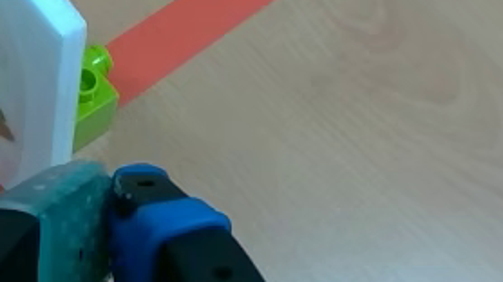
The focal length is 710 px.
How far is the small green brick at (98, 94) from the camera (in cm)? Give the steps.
Real size ≈ 2.7 cm
Opposite edges: (93, 140), (104, 46)
Size in pixels = √((104 − 93)² + (140 − 46)²) = 95 px
Distance = focal length × real size / size in pixels = 710 × 2.7 / 95 = 20.2 cm
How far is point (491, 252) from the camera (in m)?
0.218
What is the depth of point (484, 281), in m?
0.213
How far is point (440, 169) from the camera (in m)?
0.226
